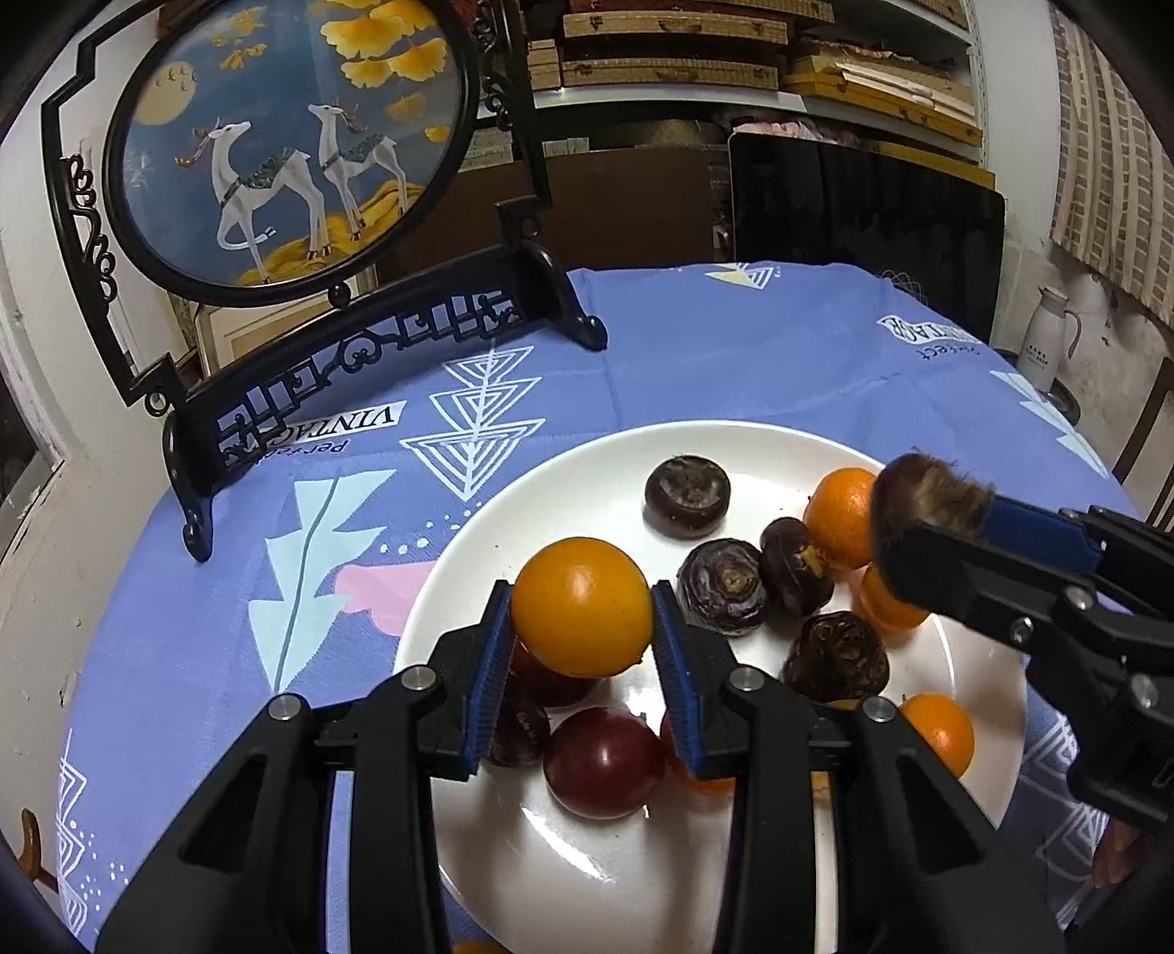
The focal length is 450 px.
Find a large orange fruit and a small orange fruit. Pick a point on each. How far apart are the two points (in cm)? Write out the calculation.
Large orange fruit: pixel (837, 508), depth ≈ 16.6 cm
Small orange fruit: pixel (580, 601), depth ≈ 10.2 cm
Difference across the image ≈ 10.8 cm
Depth difference = 16.6 − 10.2 = 6.4 cm
Straight-line distance = √(difference across the image² + depth difference²) = √(10.8² + 6.4²) = 12.6 cm
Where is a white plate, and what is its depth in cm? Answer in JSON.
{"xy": [536, 846], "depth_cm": 11.7}
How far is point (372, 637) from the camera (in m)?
0.196
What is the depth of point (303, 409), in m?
0.328
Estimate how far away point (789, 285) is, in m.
0.453
